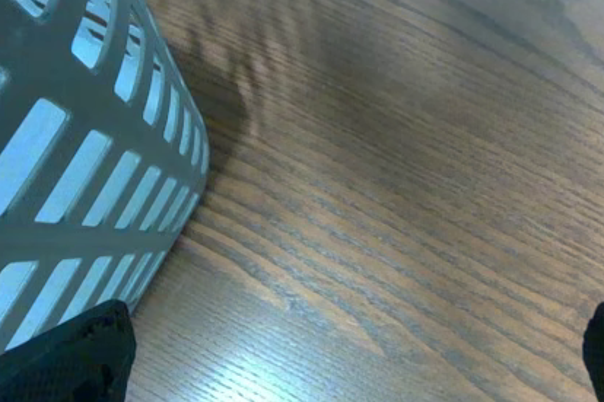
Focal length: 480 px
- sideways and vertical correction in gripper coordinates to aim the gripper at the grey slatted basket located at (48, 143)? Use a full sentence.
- In the end effector's frame, pointing the fingers straight at the grey slatted basket located at (48, 143) calls for a shift of 6.4 cm to the left and 3.2 cm up.
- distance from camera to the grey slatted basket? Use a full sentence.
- From the lens, the grey slatted basket is about 9.9 cm away.
